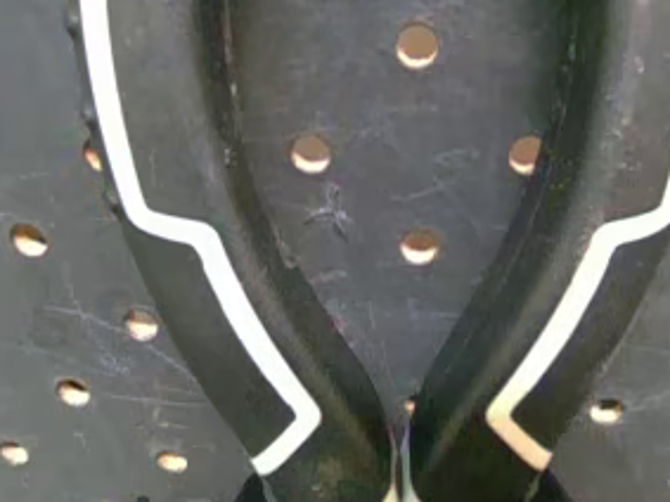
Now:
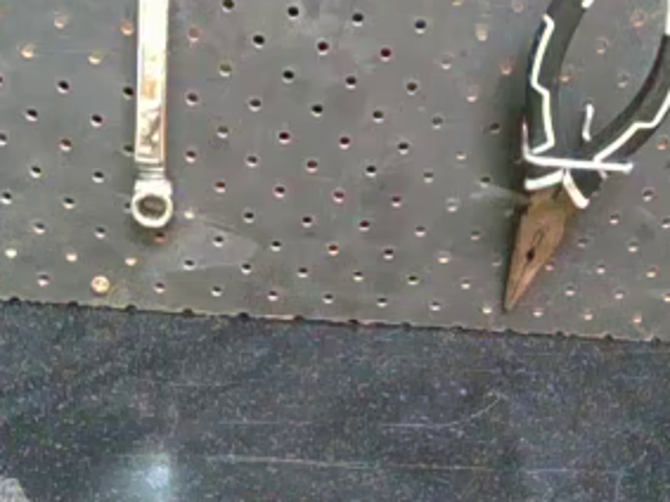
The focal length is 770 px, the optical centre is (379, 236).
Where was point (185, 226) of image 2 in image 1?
out of view
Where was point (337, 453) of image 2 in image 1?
out of view
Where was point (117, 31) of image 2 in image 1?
out of view
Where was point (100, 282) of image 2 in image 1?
out of view
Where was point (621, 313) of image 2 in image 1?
out of view
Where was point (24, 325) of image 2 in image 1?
out of view
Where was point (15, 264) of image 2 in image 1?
out of view
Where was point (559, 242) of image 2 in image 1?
out of view
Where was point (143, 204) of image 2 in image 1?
out of view
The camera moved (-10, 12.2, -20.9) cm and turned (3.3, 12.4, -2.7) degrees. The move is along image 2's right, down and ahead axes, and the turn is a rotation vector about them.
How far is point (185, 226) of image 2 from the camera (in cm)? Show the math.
Match in image 1: out of view, so can't triangulate
Estimated depth ≈ 34.3 cm
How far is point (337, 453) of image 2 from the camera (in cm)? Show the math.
Match in image 1: out of view, so can't triangulate
Estimated depth ≈ 30.0 cm
